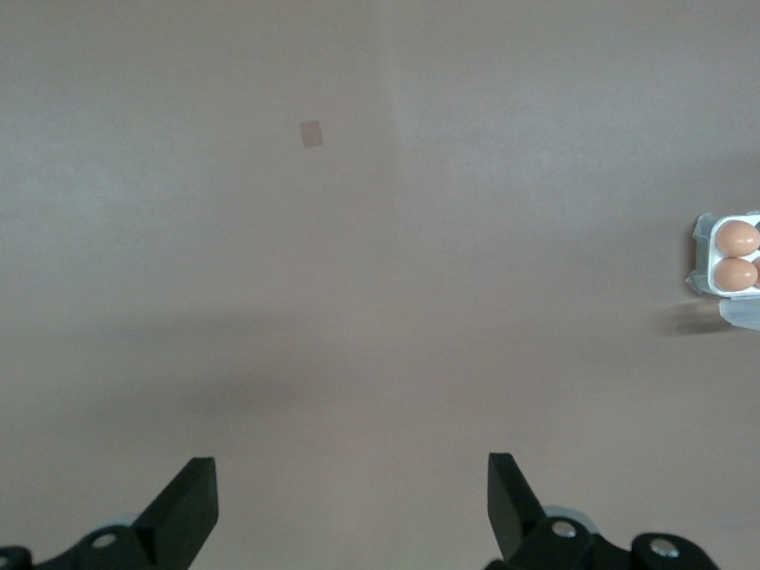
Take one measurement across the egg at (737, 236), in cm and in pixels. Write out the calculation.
True span ≈ 4.2 cm
Edge pixels: (737, 220), (737, 255)
Span in the image = 255 - 220 = 35 px
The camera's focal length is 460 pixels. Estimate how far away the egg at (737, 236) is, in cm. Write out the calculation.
Distance = focal length · true span / span in the image = 460 · 4.2 / 35 = 55.2 cm
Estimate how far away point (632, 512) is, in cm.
64.0
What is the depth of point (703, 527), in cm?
64.6
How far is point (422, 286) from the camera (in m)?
0.585
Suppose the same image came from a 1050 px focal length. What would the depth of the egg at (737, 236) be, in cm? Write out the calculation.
Distance = focal length · true span / span in the image = 1050 · 4.2 / 35 = 126.0 cm
